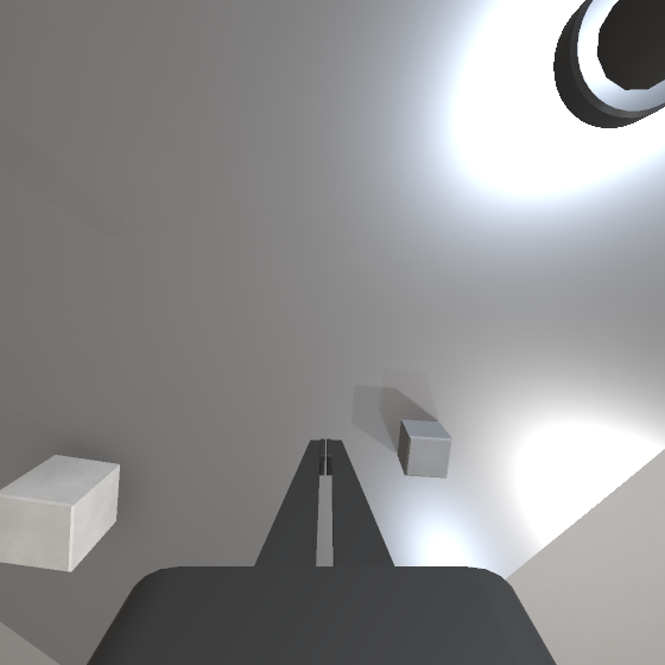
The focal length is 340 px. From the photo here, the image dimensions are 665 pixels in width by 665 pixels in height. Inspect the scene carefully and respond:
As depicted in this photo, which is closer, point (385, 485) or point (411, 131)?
point (411, 131)

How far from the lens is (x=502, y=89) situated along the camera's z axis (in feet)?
0.802

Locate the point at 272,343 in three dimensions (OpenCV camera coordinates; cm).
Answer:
(-4.8, 0.9, 27.4)

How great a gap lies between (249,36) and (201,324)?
0.209 meters

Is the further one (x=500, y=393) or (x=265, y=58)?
(x=500, y=393)

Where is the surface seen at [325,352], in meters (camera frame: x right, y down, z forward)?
(-0.005, 0.016, 0.276)

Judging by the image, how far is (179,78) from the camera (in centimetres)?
24.3

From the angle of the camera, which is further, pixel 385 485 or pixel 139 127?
pixel 385 485

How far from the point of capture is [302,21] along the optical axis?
23.8cm

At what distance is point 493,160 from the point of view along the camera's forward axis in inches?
9.93

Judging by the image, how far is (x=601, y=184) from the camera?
255 millimetres

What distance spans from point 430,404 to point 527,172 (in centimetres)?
19.2

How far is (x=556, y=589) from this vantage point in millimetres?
1365

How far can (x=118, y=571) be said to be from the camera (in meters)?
0.308

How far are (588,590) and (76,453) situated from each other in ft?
6.194

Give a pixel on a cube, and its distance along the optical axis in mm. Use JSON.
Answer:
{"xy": [424, 449], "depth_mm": 255}

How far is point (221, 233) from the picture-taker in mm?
261

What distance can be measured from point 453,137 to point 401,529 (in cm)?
32.2
